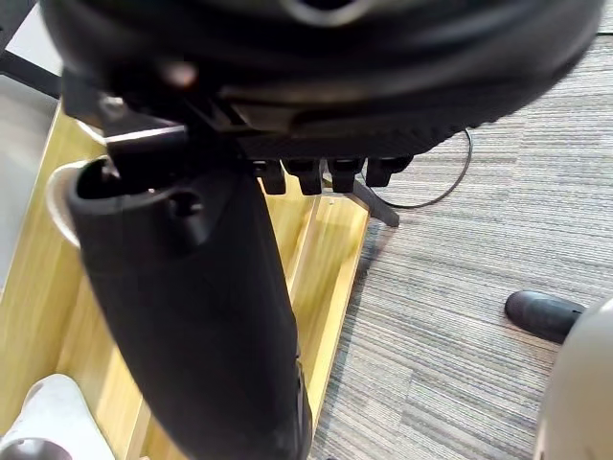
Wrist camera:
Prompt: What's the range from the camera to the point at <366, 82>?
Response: Looks like 4.6 cm.

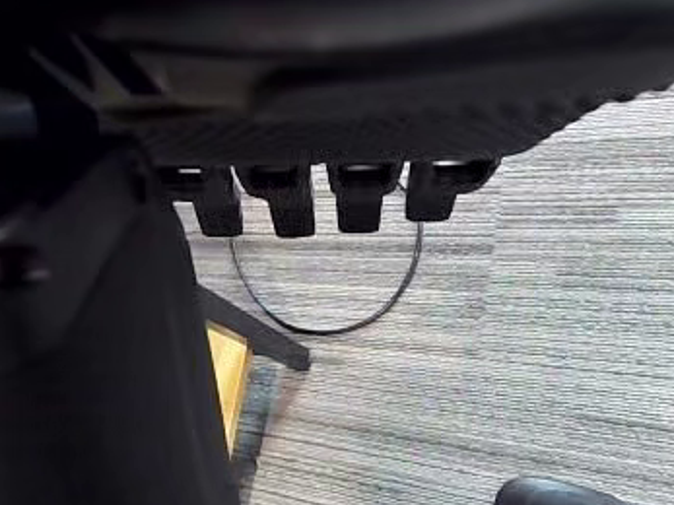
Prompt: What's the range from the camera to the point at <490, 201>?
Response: Looks like 65.2 cm.

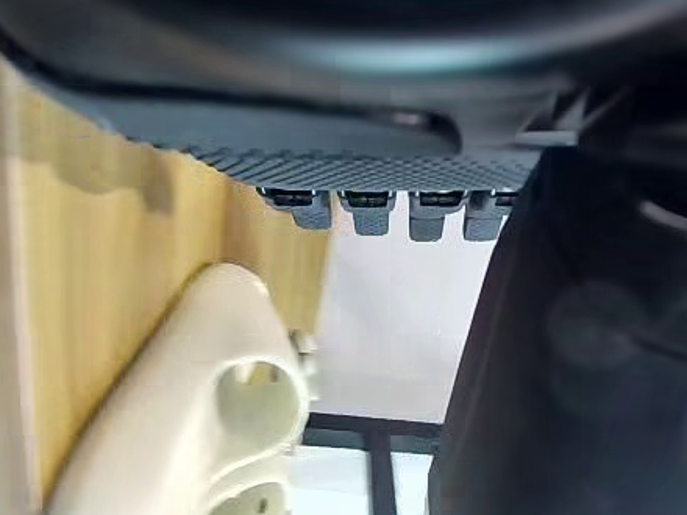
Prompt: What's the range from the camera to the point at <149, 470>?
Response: Looks like 15.0 cm.

